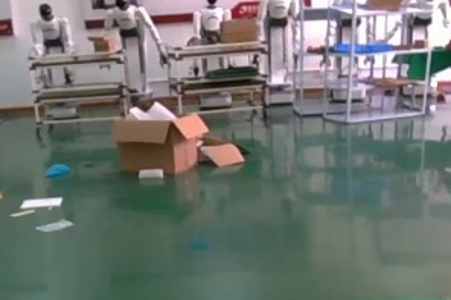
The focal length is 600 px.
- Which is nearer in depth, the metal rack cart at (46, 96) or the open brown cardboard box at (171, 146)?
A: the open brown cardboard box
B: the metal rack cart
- A: the open brown cardboard box
